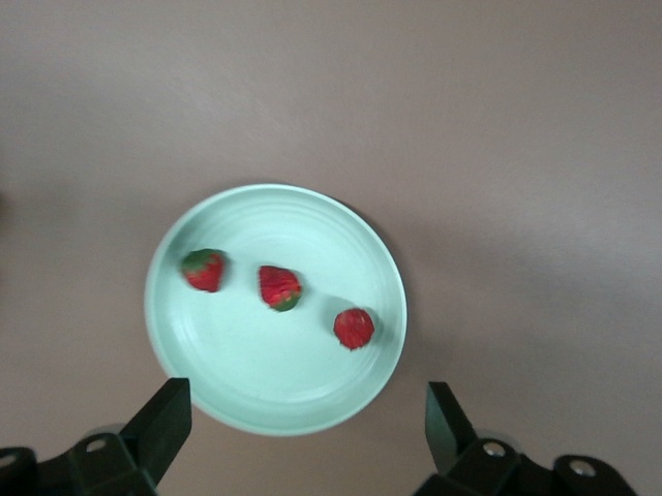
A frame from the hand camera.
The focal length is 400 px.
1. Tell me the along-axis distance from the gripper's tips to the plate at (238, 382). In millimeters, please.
167 mm
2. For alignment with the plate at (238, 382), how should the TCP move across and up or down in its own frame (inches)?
2.8 in left / 2.4 in down
